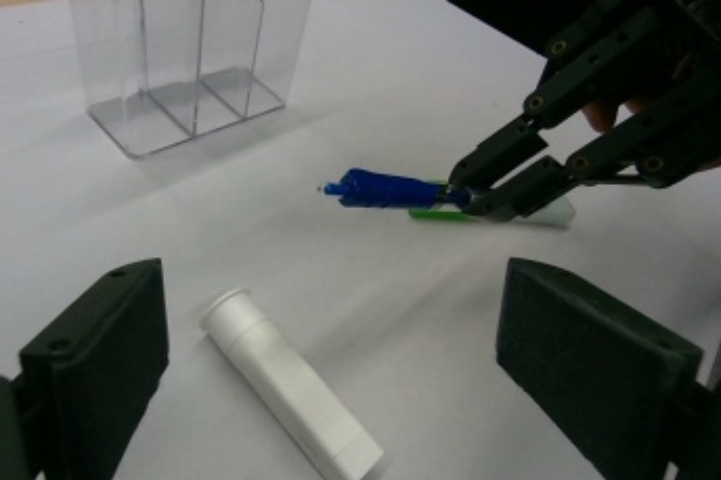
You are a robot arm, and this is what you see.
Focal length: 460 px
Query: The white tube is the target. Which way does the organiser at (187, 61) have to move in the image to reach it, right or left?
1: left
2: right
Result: 2
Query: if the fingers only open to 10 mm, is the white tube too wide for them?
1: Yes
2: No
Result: 1
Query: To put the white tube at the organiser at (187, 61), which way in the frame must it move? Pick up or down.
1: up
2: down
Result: 1
